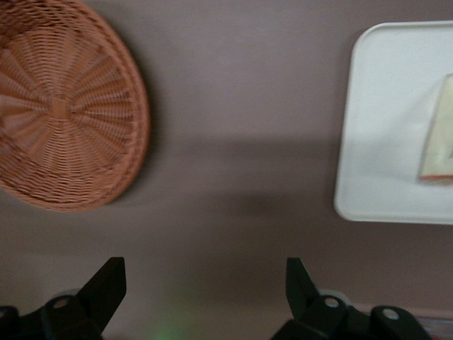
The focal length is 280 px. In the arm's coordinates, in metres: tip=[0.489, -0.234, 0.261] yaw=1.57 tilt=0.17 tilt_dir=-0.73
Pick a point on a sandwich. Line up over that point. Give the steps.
Sandwich: at (439, 142)
Going straight down, the gripper lands at: (238, 159)
Error right in the picture ≈ 0.273 m
Error up in the picture ≈ 0.027 m
Picture right, in the arm's axes = (cos(yaw), sin(yaw)) = (cos(1.57), sin(1.57)) = (0.001, 1.000)
Picture up, in the arm's axes = (-sin(yaw), cos(yaw)) = (-1.000, 0.001)
Move = error right × picture right + error up × picture up = 0.273 × (0.001, 1.000) + 0.027 × (-1.000, 0.001) = (-0.027, 0.273) m
Target = tip + move = (0.489, -0.234) + (-0.027, 0.273) = (0.462, 0.039) m
Distance to move = √((-0.027)² + 0.273²) = 0.274 m
Lined up already (within 0.02 m)? 0.274 ≥ 0.02, so no
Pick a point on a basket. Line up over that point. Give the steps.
Basket: at (60, 106)
Going straight down, the gripper lands at: (238, 159)
Error right in the picture ≈ -0.258 m
Error up in the picture ≈ 0.079 m
Picture right, in the arm's axes = (cos(yaw), sin(yaw)) = (cos(1.57), sin(1.57)) = (0.001, 1.000)
Picture up, in the arm's axes = (-sin(yaw), cos(yaw)) = (-1.000, 0.001)
Move = error right × picture right + error up × picture up = -0.258 × (0.001, 1.000) + 0.079 × (-1.000, 0.001) = (-0.079, -0.258) m
Target = tip + move = (0.489, -0.234) + (-0.079, -0.258) = (0.410, -0.492) m
Distance to move = √((-0.079)² + (-0.258)²) = 0.270 m
Lined up already (within 0.02 m)? 0.270 ≥ 0.02, so no
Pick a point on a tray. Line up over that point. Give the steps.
Tray: at (386, 120)
Going straight down, the gripper lands at: (238, 159)
Error right in the picture ≈ 0.201 m
Error up in the picture ≈ 0.058 m
Picture right, in the arm's axes = (cos(yaw), sin(yaw)) = (cos(1.57), sin(1.57)) = (0.001, 1.000)
Picture up, in the arm's axes = (-sin(yaw), cos(yaw)) = (-1.000, 0.001)
Move = error right × picture right + error up × picture up = 0.201 × (0.001, 1.000) + 0.058 × (-1.000, 0.001) = (-0.058, 0.201) m
Target = tip + move = (0.489, -0.234) + (-0.058, 0.201) = (0.431, -0.033) m
Distance to move = √((-0.058)² + 0.201²) = 0.209 m
Lined up already (within 0.02 m)? 0.209 ≥ 0.02, so no
